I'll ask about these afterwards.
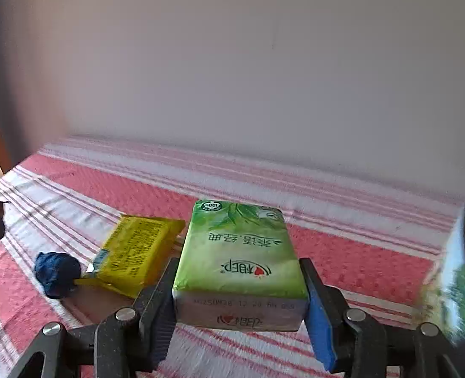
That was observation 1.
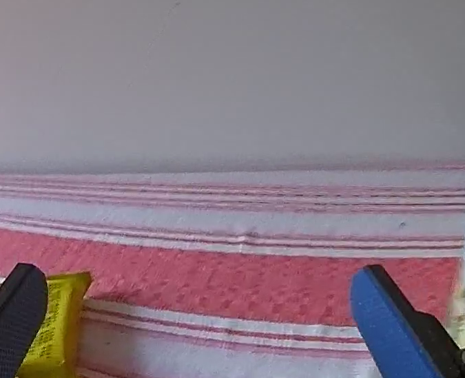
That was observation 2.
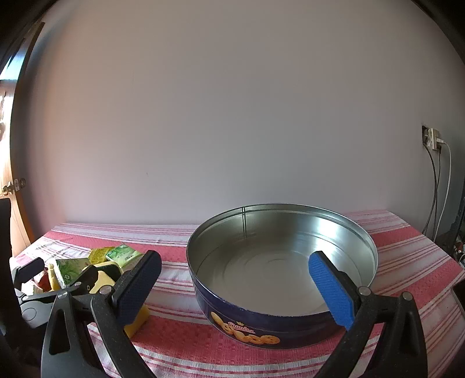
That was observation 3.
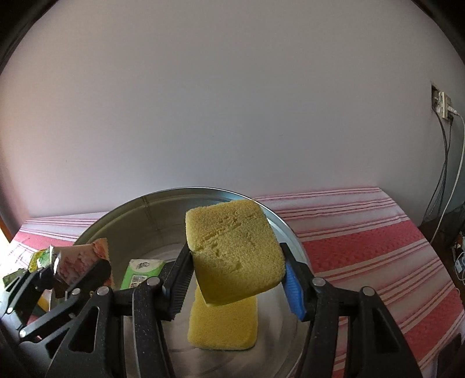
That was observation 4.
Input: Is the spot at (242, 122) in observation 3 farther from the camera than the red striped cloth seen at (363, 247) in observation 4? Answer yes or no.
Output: Yes.
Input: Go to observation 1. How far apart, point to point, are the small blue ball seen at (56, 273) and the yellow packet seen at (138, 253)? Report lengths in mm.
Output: 67 millimetres.
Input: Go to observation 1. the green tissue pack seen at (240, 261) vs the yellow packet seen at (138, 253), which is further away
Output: The yellow packet.
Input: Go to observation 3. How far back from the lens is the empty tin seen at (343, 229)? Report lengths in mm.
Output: 272 millimetres.
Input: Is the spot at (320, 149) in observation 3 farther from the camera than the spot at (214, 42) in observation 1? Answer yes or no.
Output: Yes.
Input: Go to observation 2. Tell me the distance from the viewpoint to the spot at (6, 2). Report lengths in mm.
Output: 284 millimetres.
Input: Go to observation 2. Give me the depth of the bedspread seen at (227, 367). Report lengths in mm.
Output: 194 millimetres.
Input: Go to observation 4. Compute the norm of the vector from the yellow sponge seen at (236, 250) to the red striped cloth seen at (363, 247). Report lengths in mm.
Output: 216 millimetres.
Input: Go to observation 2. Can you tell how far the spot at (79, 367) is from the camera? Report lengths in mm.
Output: 199 millimetres.
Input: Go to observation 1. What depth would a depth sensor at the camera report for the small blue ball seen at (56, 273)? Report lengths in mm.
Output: 154 millimetres.
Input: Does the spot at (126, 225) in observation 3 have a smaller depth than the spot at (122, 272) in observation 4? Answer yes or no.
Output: No.
